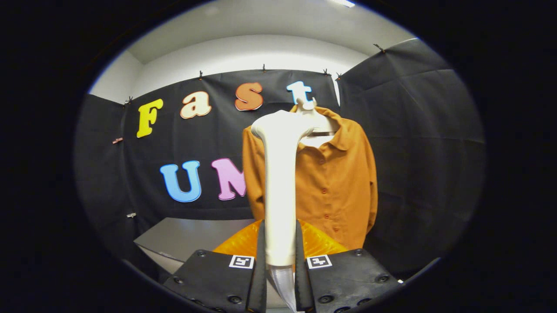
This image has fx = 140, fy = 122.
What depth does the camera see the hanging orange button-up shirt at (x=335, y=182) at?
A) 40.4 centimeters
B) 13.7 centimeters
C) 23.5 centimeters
A

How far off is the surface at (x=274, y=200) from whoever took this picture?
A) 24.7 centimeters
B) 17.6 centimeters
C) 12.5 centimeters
C

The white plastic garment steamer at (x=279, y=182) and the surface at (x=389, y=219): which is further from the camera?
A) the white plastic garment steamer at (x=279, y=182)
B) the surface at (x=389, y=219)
B

